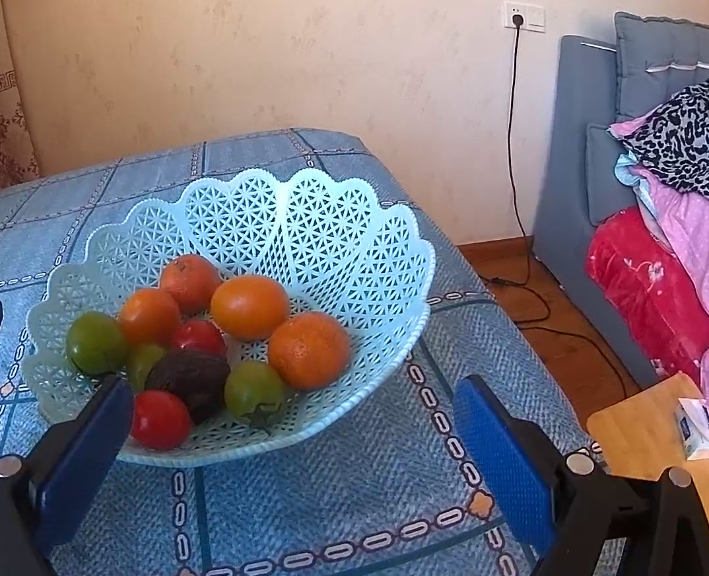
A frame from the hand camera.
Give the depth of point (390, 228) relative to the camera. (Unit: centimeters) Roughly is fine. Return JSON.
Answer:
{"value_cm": 23}
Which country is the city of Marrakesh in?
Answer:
Morocco
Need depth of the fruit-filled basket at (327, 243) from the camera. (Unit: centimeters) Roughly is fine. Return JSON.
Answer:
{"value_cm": 26}
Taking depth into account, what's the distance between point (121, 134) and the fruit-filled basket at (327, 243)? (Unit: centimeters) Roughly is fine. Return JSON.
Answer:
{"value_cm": 102}
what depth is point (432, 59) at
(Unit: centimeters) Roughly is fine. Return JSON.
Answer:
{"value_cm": 105}
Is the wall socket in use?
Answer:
Yes, a black plug is inserted in it.
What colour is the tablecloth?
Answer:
Mostly blue
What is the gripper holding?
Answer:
Nothing
